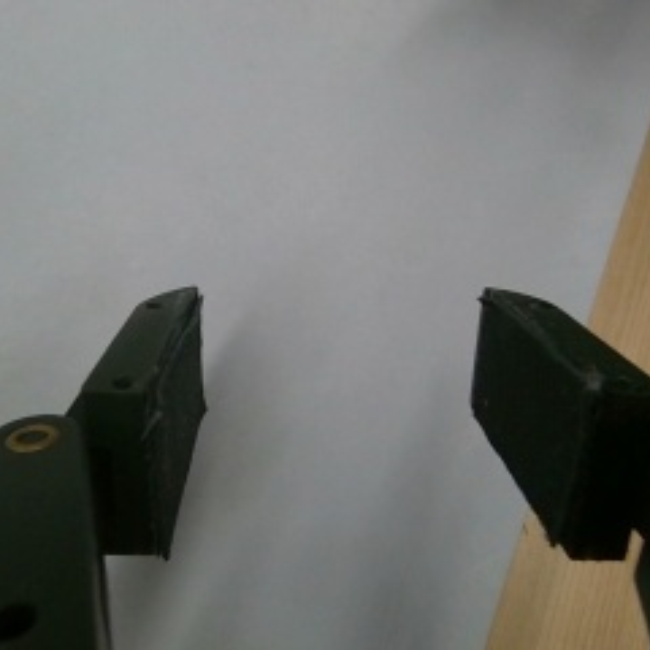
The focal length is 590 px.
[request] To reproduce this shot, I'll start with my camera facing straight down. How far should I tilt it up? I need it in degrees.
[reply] 25
